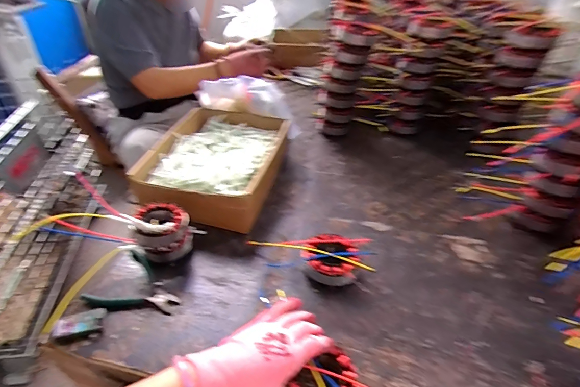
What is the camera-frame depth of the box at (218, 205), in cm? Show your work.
Edges: (126, 171), (264, 203)
Real size across the line of sight ≈ 30.7 cm
Size in the image = √((264 − 126)² + (203 − 171)²) = 142 px
Focal length ≈ 350 px
Depth = focal length × real size / size in the image = 350 × 30.7 / 142 = 75.7 cm
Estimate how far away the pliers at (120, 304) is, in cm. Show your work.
Edges: (79, 297), (178, 297)
Real size across the line of sight ≈ 15.9 cm
Size in the image = 178 − 79 = 99 px
Depth = focal length × real size / size in the image = 350 × 15.9 / 99 = 56.2 cm
